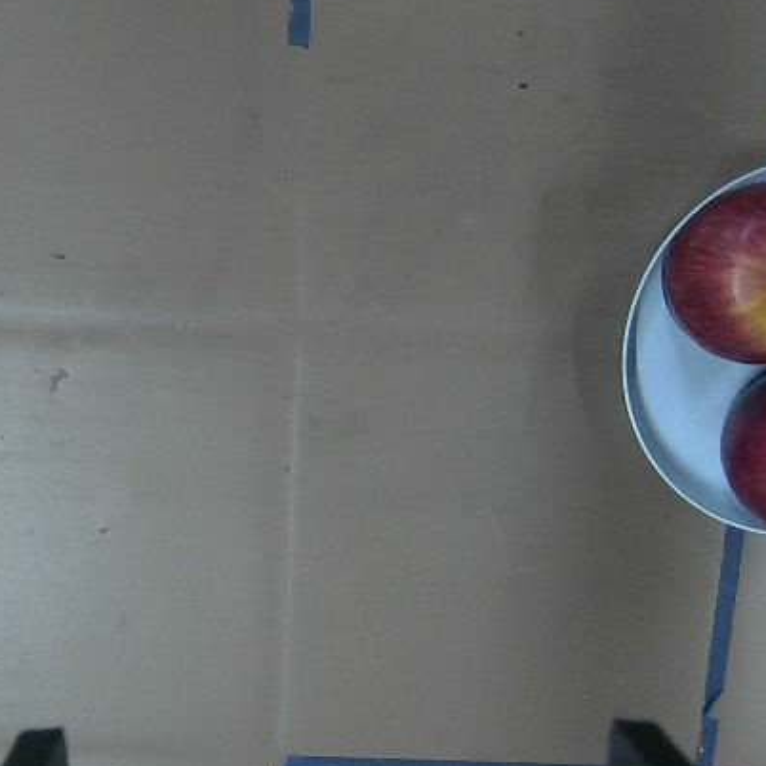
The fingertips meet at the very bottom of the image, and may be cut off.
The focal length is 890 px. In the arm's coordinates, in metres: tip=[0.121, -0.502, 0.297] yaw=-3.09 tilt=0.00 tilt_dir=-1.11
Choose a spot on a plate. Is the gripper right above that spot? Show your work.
Plate: at (646, 349)
Spot straight below the gripper: (296, 483)
Offset right in the picture: about 0.173 m
Offset up in the picture: about 0.065 m
Picture right, in the arm's axes = (cos(yaw), sin(yaw)) = (cos(-3.09), sin(-3.09)) = (-0.999, -0.052)
Picture up, in the arm's axes = (-sin(yaw), cos(yaw)) = (0.052, -0.999)
Move = offset right * picture right + offset up * picture up = 0.173 * (-0.999, -0.052) + 0.065 * (0.052, -0.999) = (-0.169, -0.074) m
New position = tip + move = (0.121, -0.502) + (-0.169, -0.074) = (-0.048, -0.576) m
Length of the move = sqrt((-0.169)^2 + (-0.074)^2) = 0.184 m
Lined up (within 0.02 m)? 0.184 >= 0.02, so no
